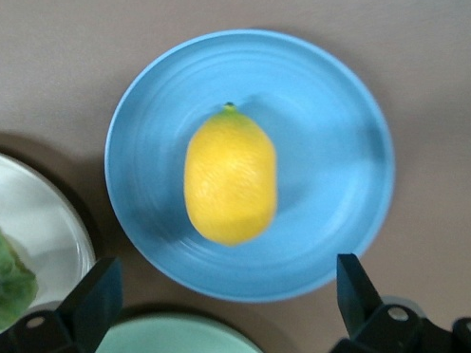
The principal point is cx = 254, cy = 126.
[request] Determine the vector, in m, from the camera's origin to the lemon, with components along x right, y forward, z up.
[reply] (-0.013, 0.211, -0.018)
